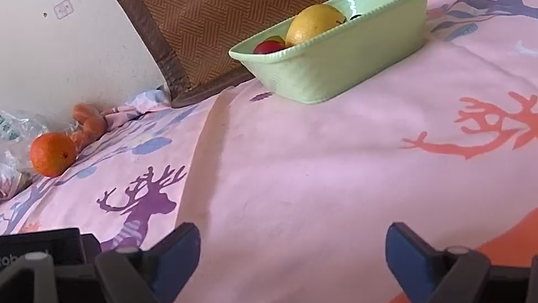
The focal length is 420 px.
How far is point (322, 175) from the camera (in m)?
0.239
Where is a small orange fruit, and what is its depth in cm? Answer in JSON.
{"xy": [52, 153], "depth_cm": 48.5}
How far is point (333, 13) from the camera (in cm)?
36.4
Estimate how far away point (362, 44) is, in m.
0.320
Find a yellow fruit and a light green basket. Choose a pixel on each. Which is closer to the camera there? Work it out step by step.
Yellow fruit: at (317, 18), depth ~ 36.0 cm
Light green basket: at (307, 72), depth ~ 31.6 cm
Comparison: 31.6 < 36.0
Closer to the camera: light green basket
